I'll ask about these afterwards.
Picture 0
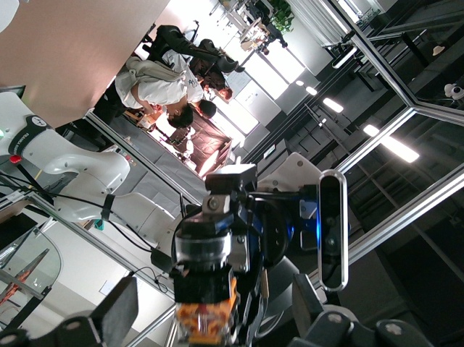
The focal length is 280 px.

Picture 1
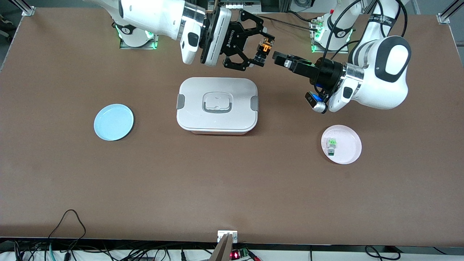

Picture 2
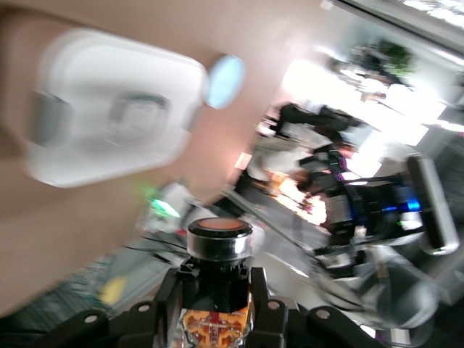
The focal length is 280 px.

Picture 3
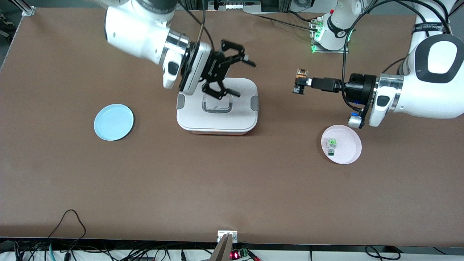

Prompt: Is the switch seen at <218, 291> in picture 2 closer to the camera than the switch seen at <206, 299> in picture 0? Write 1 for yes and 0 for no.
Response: 0

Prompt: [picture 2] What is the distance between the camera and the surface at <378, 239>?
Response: Approximately 38.5 centimeters.

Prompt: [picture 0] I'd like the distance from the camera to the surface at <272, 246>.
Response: Approximately 21.1 centimeters.

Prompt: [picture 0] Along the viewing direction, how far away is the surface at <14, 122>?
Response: Approximately 75.2 centimeters.

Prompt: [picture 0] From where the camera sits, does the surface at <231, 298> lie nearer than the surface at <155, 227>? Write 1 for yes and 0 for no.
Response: 1

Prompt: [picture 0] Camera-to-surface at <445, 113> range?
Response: Approximately 104.9 centimeters.

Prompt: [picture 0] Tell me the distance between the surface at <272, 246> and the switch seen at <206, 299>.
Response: Approximately 10.0 centimeters.

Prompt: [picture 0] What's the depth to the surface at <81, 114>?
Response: Approximately 139.8 centimeters.

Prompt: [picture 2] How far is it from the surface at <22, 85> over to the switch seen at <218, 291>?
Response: Approximately 44.3 centimeters.

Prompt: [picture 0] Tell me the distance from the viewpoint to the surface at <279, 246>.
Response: Approximately 21.0 centimeters.

